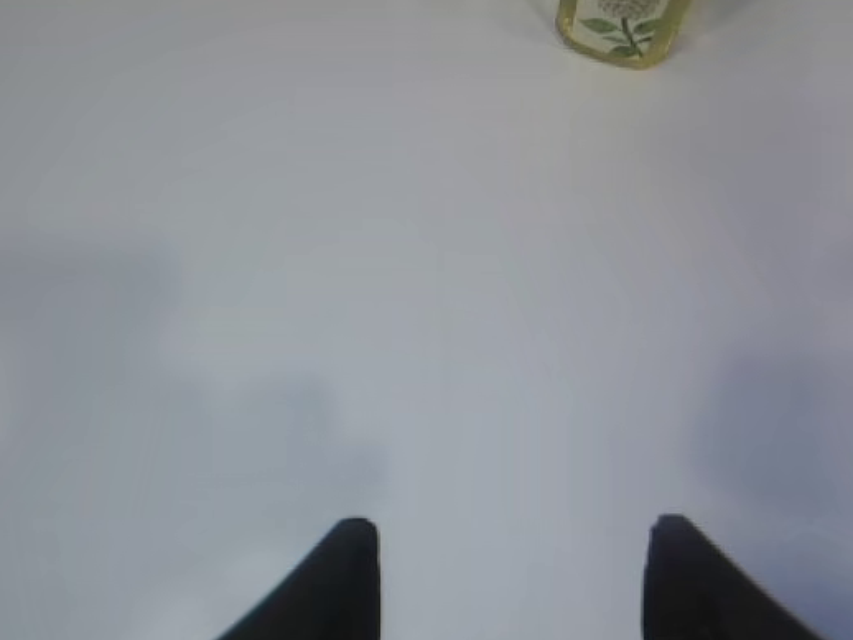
[request] What left/right and up/down correction puts the bottle dead ahead of the jaws in centimetres? A rough figure will do.
[reply] right by 5, up by 8
